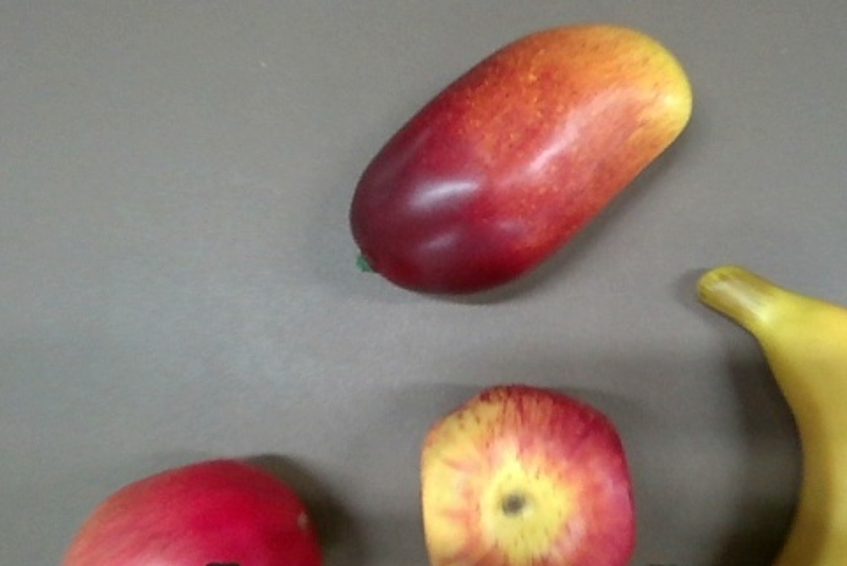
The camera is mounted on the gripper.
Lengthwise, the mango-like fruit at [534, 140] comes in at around 4in.
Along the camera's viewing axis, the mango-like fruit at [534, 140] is 8in out.
